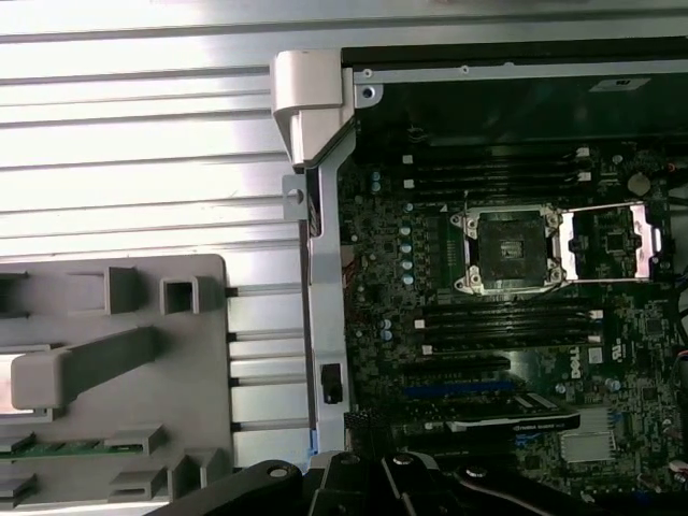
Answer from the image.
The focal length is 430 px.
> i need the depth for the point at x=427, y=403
~32.3 cm
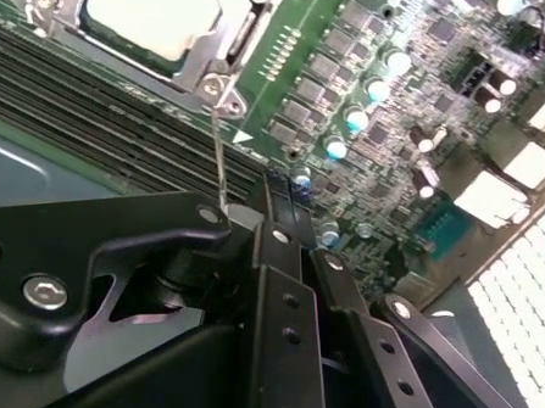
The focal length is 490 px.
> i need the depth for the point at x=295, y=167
~21.7 cm
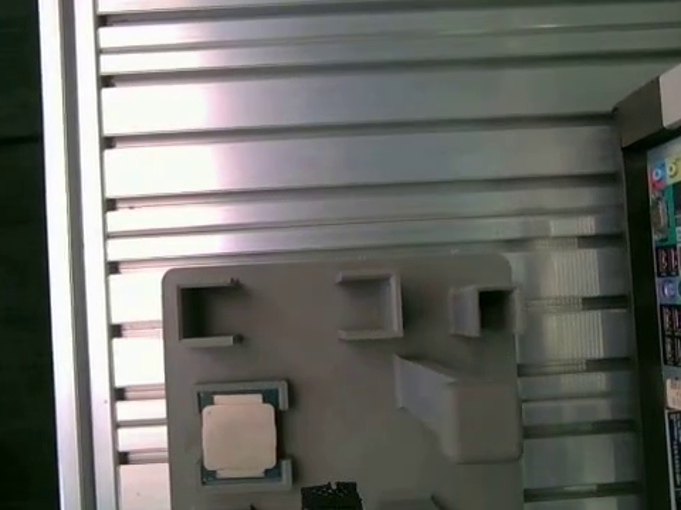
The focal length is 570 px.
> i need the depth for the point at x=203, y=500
~33.0 cm
